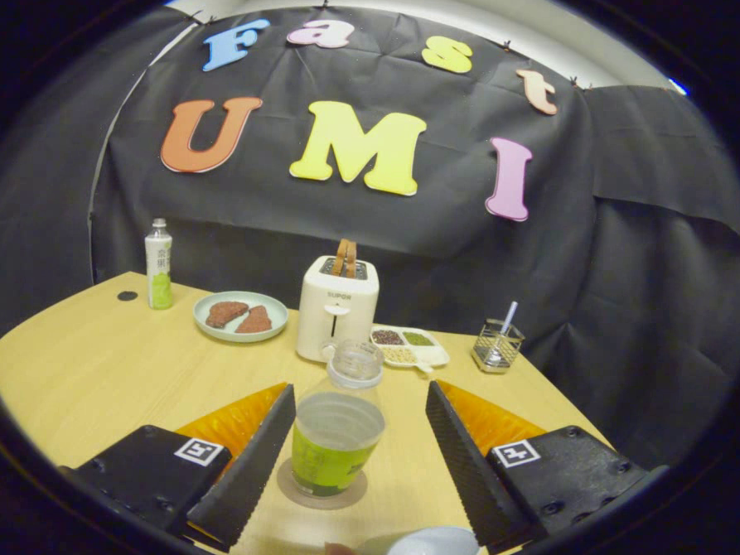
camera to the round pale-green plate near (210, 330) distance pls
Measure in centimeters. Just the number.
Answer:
40.4
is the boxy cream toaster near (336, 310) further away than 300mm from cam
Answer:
Yes.
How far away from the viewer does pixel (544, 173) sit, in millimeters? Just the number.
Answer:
684
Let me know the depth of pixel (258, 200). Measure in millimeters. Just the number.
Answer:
624
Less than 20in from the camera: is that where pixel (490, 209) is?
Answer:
No.
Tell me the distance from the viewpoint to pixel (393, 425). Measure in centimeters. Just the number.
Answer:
30.3
